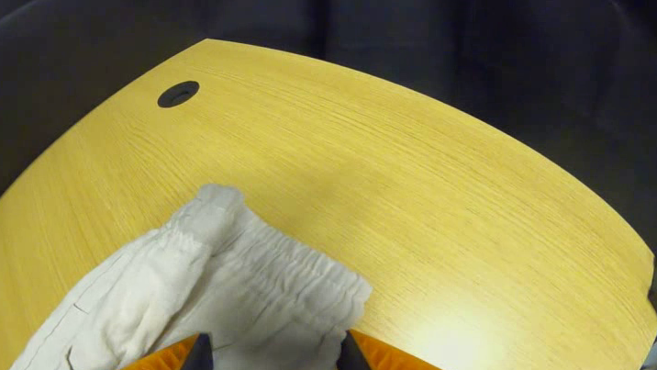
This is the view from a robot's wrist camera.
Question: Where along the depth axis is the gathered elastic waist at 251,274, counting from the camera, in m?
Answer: 0.156 m

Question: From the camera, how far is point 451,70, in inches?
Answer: 19.9 in

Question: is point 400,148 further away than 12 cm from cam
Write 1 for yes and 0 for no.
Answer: 1

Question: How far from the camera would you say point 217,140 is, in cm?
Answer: 24.5 cm

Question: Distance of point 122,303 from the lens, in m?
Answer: 0.125 m

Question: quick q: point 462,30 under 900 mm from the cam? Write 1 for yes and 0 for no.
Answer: 1

